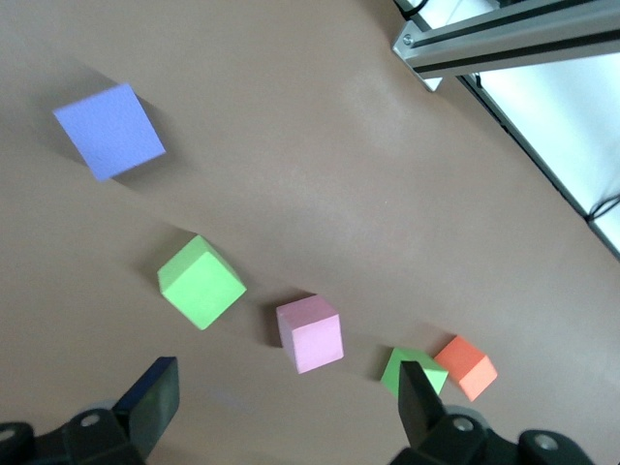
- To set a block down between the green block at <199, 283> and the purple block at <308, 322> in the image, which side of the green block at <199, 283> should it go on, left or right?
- Right
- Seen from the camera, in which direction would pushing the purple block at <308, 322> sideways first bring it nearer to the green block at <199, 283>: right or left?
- Left
